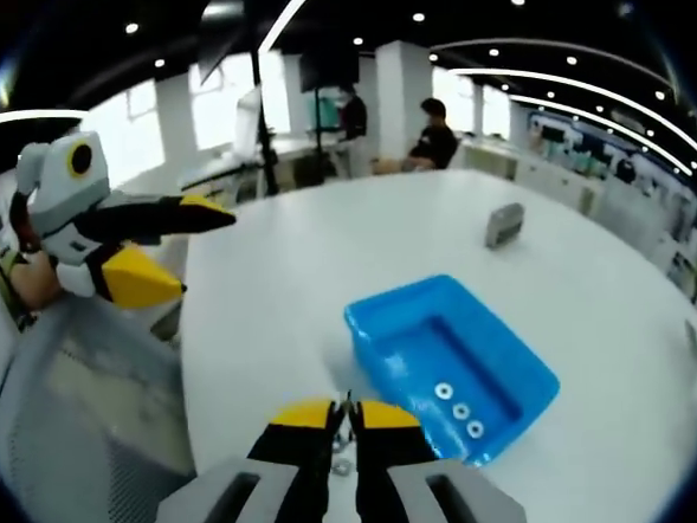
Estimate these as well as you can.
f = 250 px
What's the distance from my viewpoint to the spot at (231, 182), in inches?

The camera is 77.4 inches from the spot at (231, 182).

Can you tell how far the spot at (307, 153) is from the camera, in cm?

About 189.4 centimeters.

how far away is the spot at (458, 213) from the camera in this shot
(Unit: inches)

Estimated at 21.6 inches.

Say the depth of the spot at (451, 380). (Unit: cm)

19.9 centimeters or so.

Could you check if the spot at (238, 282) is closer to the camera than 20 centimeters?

no

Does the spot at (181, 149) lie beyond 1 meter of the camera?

yes

